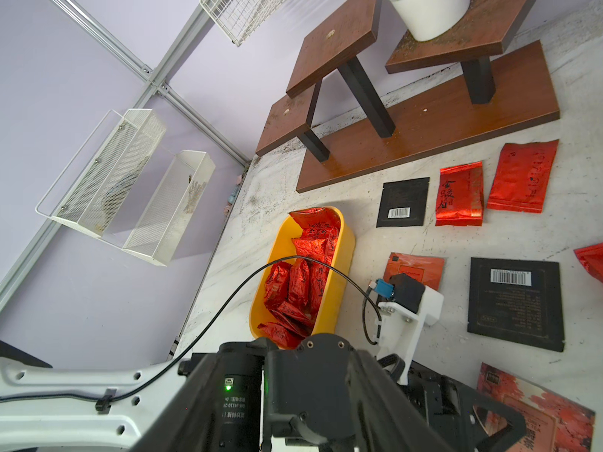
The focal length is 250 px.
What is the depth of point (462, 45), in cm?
29.5
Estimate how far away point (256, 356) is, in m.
0.231
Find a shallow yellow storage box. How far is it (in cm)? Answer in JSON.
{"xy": [289, 231], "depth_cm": 54.4}
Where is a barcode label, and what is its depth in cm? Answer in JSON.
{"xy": [505, 276], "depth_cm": 29.9}
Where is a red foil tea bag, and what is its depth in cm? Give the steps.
Location: (518, 190)
Endpoints: (513, 210), (530, 143)
Span in pixels = sqrt((530 - 513)^2 + (210 - 143)^2) = 69 px
True span: about 9.3 cm
Depth = focal length * true span / span in pixels = 250 * 9.3 / 69 = 33.7 cm
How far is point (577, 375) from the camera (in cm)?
23.6
